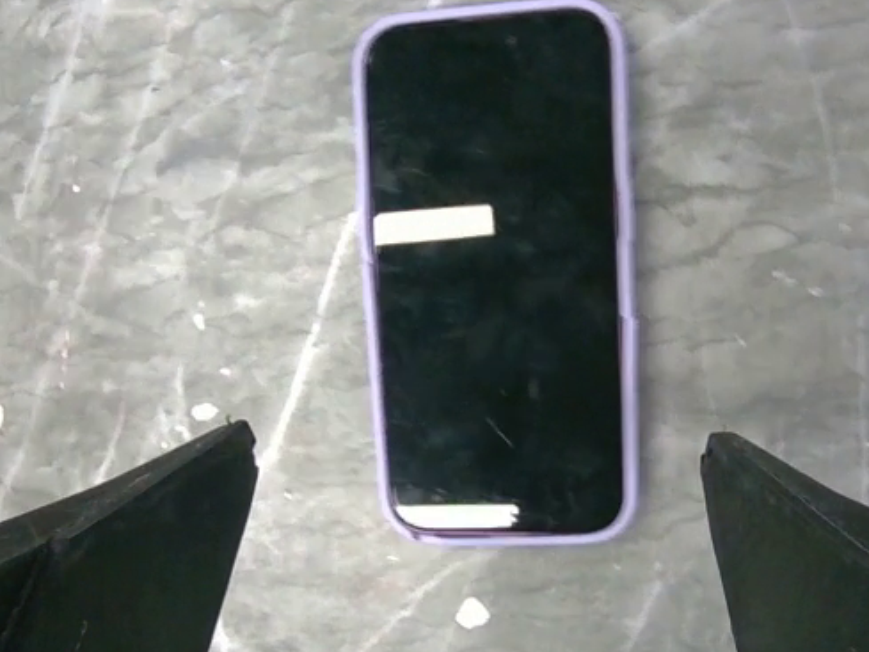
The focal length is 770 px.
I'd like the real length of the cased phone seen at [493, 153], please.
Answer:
6.0 in
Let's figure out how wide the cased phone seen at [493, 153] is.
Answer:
3.0 in
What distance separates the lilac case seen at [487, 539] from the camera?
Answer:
8.9 in
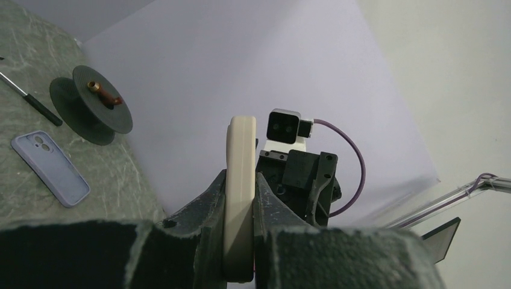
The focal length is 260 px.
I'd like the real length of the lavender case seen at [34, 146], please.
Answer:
6.0 in
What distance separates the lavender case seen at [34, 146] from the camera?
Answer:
18.6 in
